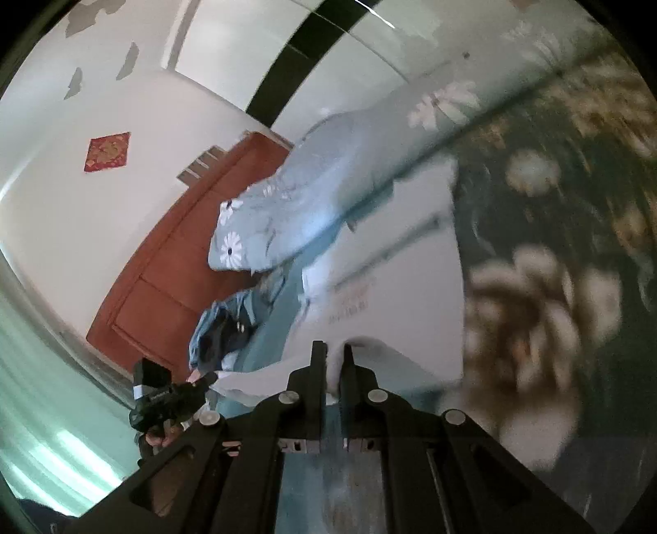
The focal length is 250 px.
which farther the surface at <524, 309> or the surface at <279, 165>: The surface at <279, 165>.
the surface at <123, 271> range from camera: 0.94 m.
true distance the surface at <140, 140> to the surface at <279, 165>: 1.09 m.
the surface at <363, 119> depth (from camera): 1.19 m.
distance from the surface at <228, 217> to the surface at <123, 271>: 0.61 m.
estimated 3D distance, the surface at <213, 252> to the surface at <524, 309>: 1.15 m.
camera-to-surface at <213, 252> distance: 1.06 m.
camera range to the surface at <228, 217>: 1.09 m.
